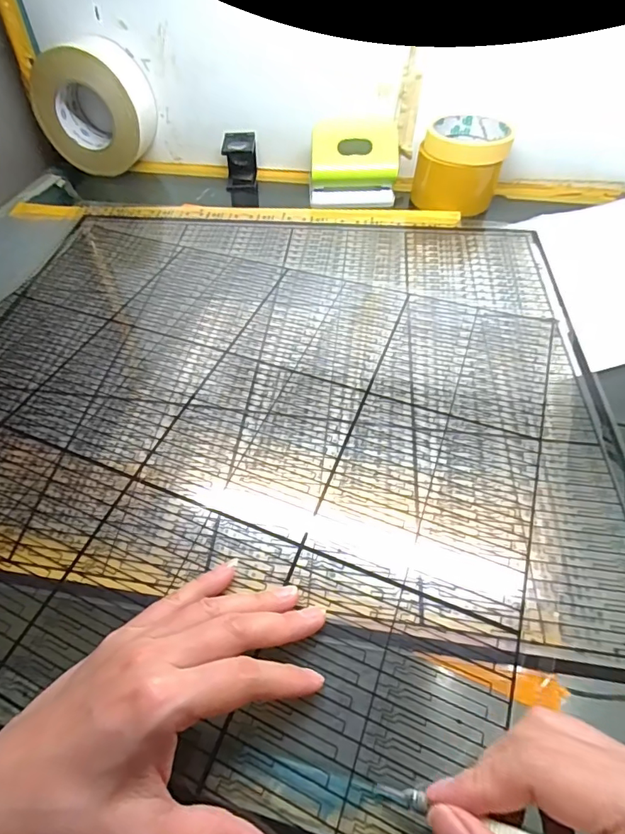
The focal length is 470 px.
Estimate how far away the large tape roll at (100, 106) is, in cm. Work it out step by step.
Edge pixels: (94, 36), (94, 176)
Real span ≈ 18.0 cm
Apparent span = 176 - 36 = 140 px
Depth = focal length · real span / apparent span = 470 · 18.0 / 140 = 60.4 cm
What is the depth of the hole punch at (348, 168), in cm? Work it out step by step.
Edge pixels: (353, 117), (353, 208)
Real span ≈ 10.5 cm
Apparent span = 208 - 117 = 91 px
Depth = focal length · real span / apparent span = 470 · 10.5 / 91 = 54.2 cm
